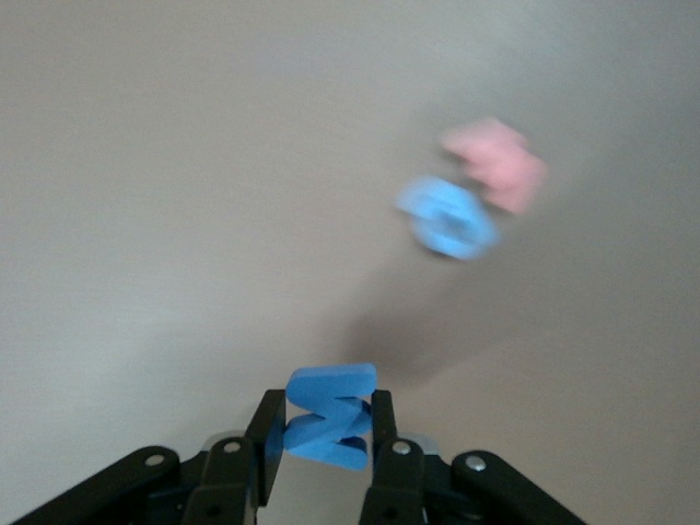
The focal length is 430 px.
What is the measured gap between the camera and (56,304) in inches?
7.94

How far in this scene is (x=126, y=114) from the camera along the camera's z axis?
0.625 ft

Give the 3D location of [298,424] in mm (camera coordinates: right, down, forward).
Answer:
(-19, 55, 147)

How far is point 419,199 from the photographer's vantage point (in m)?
0.19

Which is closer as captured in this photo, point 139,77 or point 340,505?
point 139,77

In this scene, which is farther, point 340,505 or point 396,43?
point 340,505

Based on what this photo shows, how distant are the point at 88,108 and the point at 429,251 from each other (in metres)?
0.17

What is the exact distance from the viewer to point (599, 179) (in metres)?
0.19

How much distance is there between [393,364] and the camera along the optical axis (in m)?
0.20

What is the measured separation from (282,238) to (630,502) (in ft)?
0.68

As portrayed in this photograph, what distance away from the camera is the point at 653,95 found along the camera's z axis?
0.595ft

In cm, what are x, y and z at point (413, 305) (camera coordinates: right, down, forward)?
(2.8, 1.8, 19.6)

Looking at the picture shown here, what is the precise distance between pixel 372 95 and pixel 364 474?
0.581ft

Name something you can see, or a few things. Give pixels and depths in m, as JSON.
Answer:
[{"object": "blue zigzag letter", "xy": [329, 424], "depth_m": 0.144}, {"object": "red letter", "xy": [498, 164], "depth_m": 0.182}]

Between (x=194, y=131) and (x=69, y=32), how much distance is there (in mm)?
70

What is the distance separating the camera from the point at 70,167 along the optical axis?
0.19 m

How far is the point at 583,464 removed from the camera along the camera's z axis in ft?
0.66

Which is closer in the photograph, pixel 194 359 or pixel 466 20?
pixel 466 20
